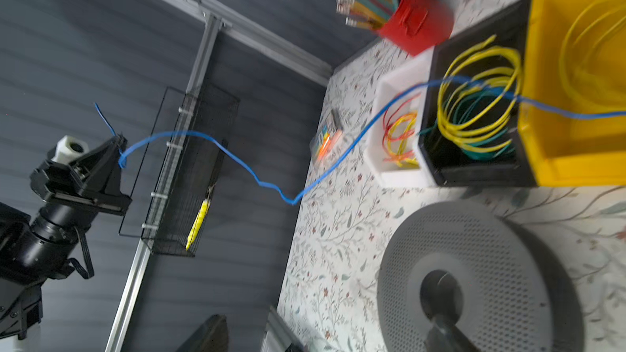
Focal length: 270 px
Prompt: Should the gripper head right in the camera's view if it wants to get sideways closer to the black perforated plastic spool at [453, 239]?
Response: yes

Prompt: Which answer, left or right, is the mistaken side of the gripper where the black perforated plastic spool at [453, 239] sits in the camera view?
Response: left

